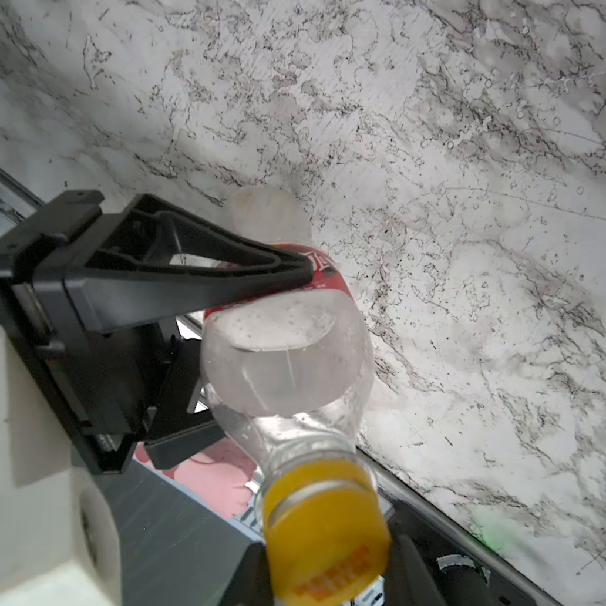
Does moving the orange-yellow cap at pixel (326,534) to where the red label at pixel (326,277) is mean moving it farther from the camera or closer to the camera?
A) closer B) farther
B
At a 1.2 centimetres opening, is the orange-yellow cap at pixel (326,534) too wide for the gripper fingers?
A) Yes B) No
A
is the red label down or up from the orange-yellow cap at pixel (326,534) in the photo? pick one
A) up B) down
A
